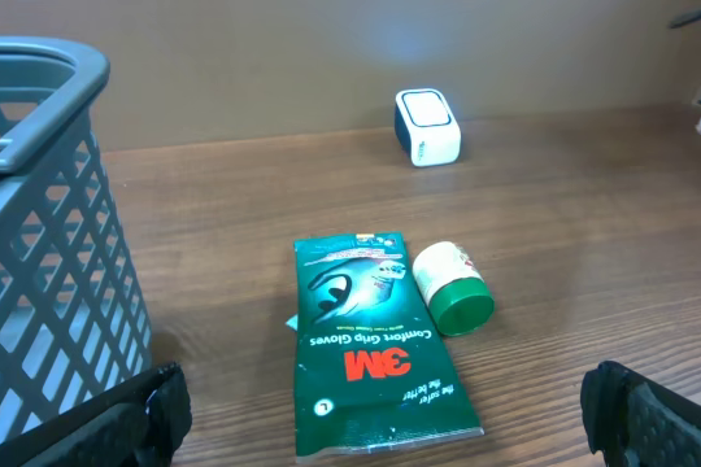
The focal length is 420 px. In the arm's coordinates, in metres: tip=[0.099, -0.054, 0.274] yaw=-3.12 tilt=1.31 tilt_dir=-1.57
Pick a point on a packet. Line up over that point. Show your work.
Packet: at (381, 393)
Spot straight below the gripper: below the image
Error right in the image: about 0.005 m
Error up in the image: about 0.122 m
Image right, in the arm's axes = (cos(yaw), sin(yaw)) = (cos(-3.12), sin(-3.12)) = (-1.000, -0.022)
Image up, in the arm's axes = (-sin(yaw), cos(yaw)) = (0.022, -1.000)
Move = error right * image right + error up * image up = 0.005 * (-1.000, -0.022) + 0.122 * (0.022, -1.000) = (-0.002, -0.122) m
Goal = tip + move = (0.099, -0.054) + (-0.002, -0.122) = (0.097, -0.176) m
Length of the move = sqrt((-0.002)^2 + (-0.122)^2) = 0.122 m
Lined up already (within 0.02 m)? 0.122 >= 0.02, so no
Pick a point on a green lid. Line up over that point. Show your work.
Green lid: at (461, 306)
Spot straight below the gripper: below the image
Error right in the image: about 0.083 m
Error up in the image: about 0.220 m
Image right, in the arm's axes = (cos(yaw), sin(yaw)) = (cos(-3.12), sin(-3.12)) = (-1.000, -0.022)
Image up, in the arm's axes = (-sin(yaw), cos(yaw)) = (0.022, -1.000)
Move = error right * image right + error up * image up = 0.083 * (-1.000, -0.022) + 0.220 * (0.022, -1.000) = (-0.078, -0.222) m
Goal = tip + move = (0.099, -0.054) + (-0.078, -0.222) = (0.021, -0.276) m
Length of the move = sqrt((-0.078)^2 + (-0.222)^2) = 0.235 m
Lined up already (within 0.02 m)? 0.235 >= 0.02, so no
